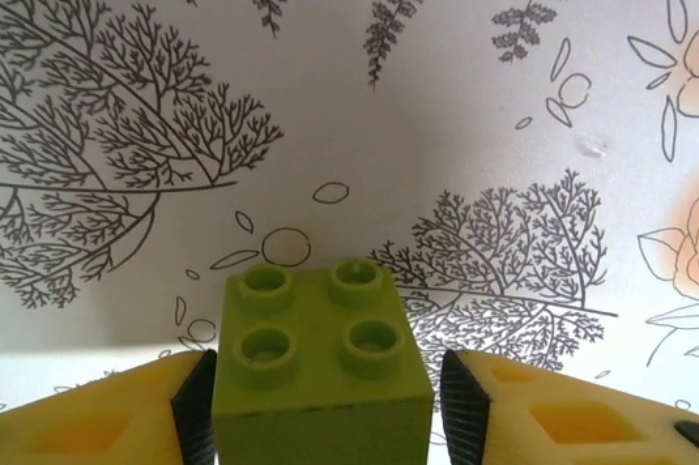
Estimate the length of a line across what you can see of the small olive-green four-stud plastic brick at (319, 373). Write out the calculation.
Real size ~ 3.1 cm
Edge pixels: (215, 383), (423, 364)
Size in pixels = sqrt((423 - 215)**2 + (383 - 364)**2) = 209 px
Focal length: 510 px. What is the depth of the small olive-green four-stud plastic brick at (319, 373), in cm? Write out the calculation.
Depth = focal length * real size / size in pixels = 510 * 3.1 / 209 = 7.6 cm
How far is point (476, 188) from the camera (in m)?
0.094
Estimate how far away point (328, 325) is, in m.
0.084
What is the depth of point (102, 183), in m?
0.086
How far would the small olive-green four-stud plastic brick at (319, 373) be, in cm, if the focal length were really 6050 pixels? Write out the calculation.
Depth = focal length * real size / size in pixels = 6050 * 3.1 / 209 = 89.7 cm
